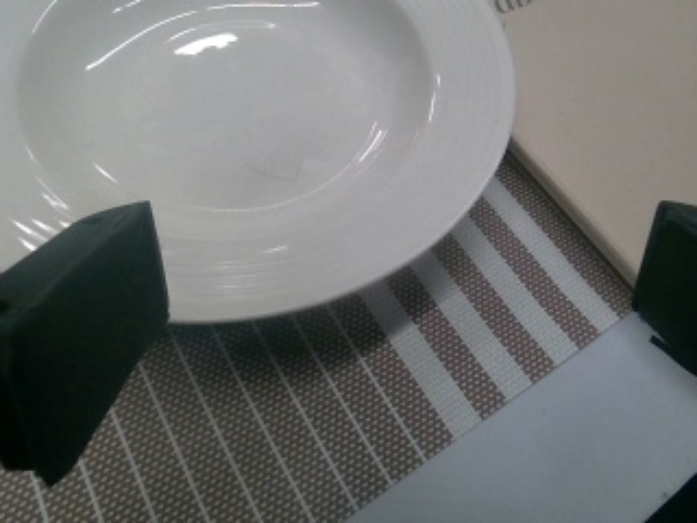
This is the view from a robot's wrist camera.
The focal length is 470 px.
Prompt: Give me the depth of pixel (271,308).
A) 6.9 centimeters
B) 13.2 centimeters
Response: B)

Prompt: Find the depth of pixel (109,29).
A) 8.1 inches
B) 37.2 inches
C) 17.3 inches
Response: A)

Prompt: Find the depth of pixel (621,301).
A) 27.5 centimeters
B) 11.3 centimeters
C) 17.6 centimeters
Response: C)

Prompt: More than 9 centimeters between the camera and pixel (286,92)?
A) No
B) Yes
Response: B)

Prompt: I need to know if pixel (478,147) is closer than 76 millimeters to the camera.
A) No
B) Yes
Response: A)

